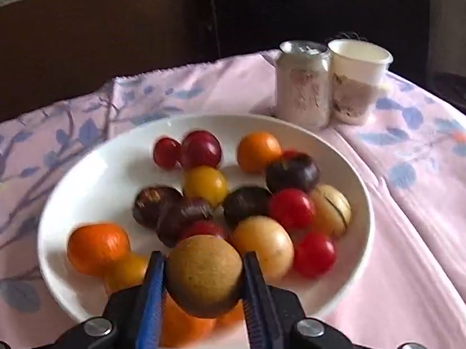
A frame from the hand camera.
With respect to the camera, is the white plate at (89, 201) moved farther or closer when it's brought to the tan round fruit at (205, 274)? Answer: closer
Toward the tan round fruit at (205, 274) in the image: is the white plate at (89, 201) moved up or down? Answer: down
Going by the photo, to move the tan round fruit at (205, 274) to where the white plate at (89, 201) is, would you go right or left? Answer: left
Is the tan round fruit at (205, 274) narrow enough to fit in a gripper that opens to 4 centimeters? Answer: Yes
